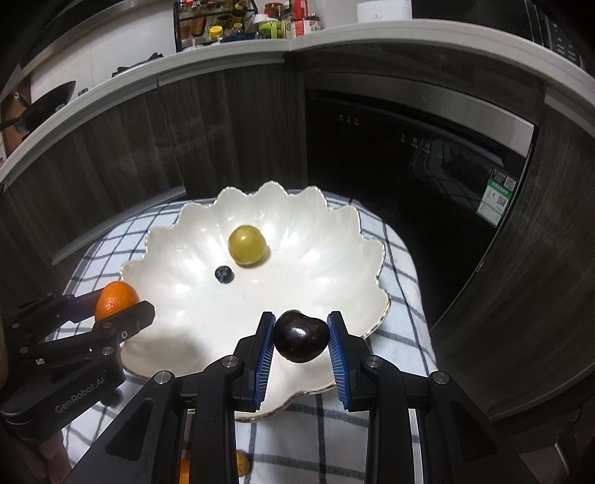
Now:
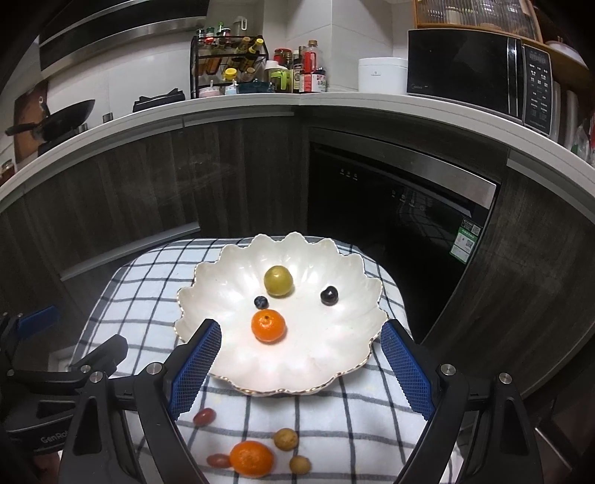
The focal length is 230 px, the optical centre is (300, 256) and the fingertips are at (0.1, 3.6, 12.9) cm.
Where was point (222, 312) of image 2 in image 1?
[178, 287]
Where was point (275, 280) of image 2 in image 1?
[241, 245]
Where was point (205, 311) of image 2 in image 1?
[157, 286]
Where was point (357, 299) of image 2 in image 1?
[350, 269]
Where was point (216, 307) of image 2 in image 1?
[171, 280]
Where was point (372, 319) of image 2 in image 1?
[366, 303]
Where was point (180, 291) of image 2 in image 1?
[125, 264]
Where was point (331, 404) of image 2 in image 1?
[300, 423]
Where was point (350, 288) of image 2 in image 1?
[342, 253]
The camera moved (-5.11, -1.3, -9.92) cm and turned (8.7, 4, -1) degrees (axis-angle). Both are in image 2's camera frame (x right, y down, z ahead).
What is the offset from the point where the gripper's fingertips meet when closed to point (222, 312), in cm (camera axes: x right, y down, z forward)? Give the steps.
Same point in image 1: (178, 287)
Lens distortion: too large to triangulate
Depth ≈ 34.3 cm
Right of the camera ≈ -12.4 cm
Down from the camera ≈ 8.9 cm
Offset = (right, down, depth) - fingertips = (-12.4, 8.9, 34.3) - (0.1, 3.6, 12.9) = (-12.5, 5.3, 21.4) cm
Between the fingers? no
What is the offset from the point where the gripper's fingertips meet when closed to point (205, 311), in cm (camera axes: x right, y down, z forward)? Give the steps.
Same point in image 1: (157, 286)
Lens distortion: too large to triangulate
Depth ≈ 32.1 cm
Right of the camera ≈ -14.4 cm
Down from the camera ≈ 8.3 cm
Offset = (right, down, depth) - fingertips = (-14.4, 8.3, 32.1) - (0.1, 3.6, 12.9) = (-14.5, 4.7, 19.2) cm
Between the fingers? no
